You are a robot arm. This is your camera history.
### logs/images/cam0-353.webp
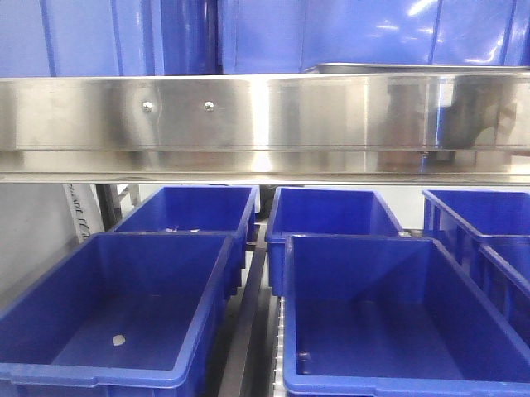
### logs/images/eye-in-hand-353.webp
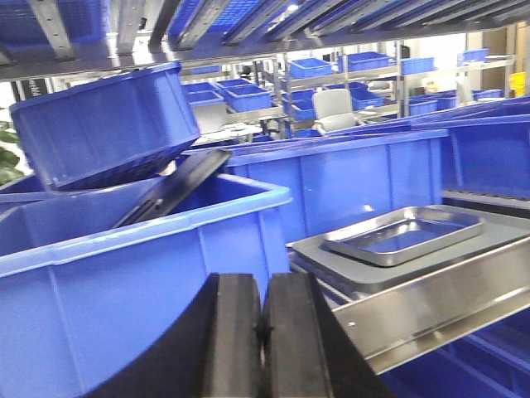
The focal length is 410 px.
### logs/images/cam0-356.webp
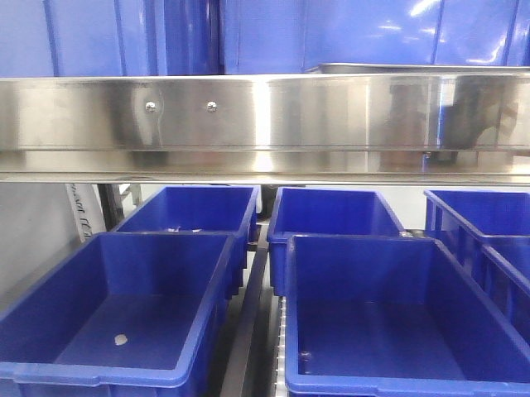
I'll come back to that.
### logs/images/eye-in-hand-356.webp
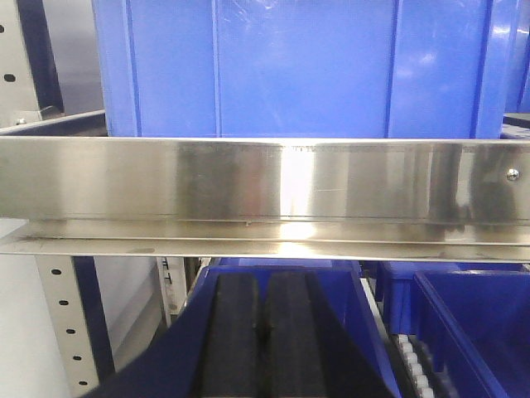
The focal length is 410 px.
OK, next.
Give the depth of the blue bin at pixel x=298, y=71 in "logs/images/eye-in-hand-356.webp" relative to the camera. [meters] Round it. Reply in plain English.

The estimated depth of the blue bin at pixel x=298, y=71 in "logs/images/eye-in-hand-356.webp" from the camera is 0.34 metres.

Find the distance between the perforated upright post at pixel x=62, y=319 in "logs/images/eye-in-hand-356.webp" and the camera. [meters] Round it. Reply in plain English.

The picture puts the perforated upright post at pixel x=62, y=319 in "logs/images/eye-in-hand-356.webp" at a depth of 0.57 metres.

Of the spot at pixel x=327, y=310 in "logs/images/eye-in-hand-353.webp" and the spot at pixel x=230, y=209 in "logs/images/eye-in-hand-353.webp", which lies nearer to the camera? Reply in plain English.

For the spot at pixel x=327, y=310 in "logs/images/eye-in-hand-353.webp" versus the spot at pixel x=230, y=209 in "logs/images/eye-in-hand-353.webp", closer to the camera is the spot at pixel x=327, y=310 in "logs/images/eye-in-hand-353.webp".

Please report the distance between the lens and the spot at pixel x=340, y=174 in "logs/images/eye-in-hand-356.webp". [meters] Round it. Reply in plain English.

The camera is separated from the spot at pixel x=340, y=174 in "logs/images/eye-in-hand-356.webp" by 0.33 metres.

